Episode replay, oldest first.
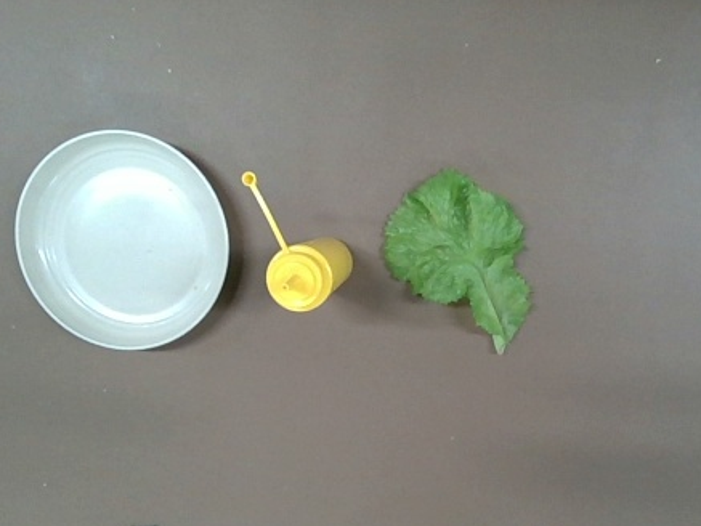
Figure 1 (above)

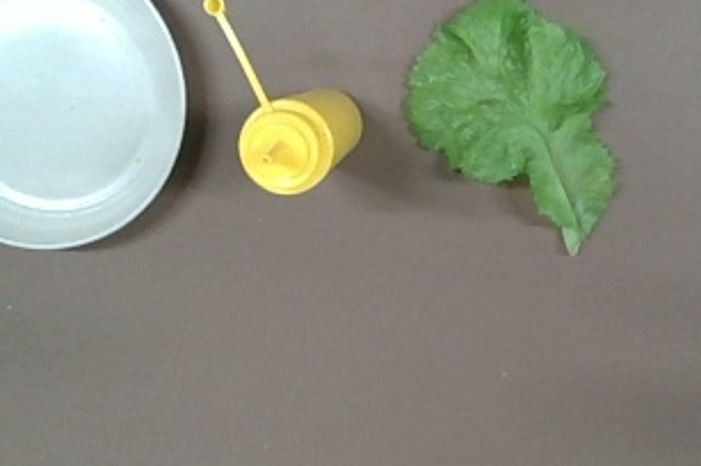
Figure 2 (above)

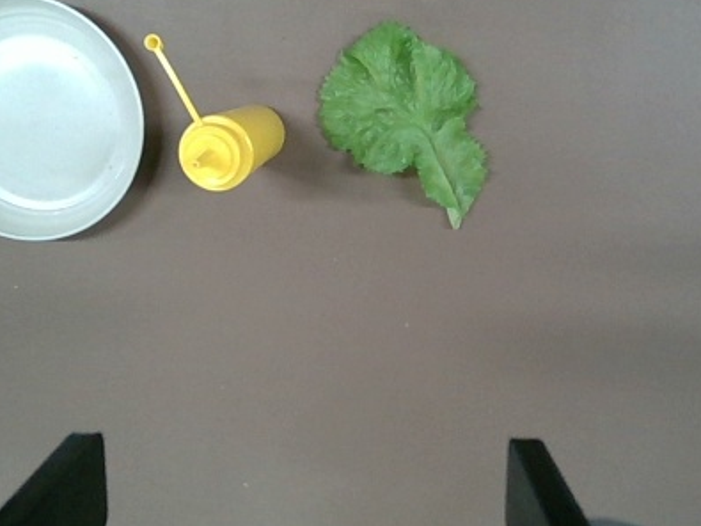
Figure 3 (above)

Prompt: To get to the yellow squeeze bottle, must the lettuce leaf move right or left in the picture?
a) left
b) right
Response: a)

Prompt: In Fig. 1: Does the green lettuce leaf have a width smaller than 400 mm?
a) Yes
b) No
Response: a)

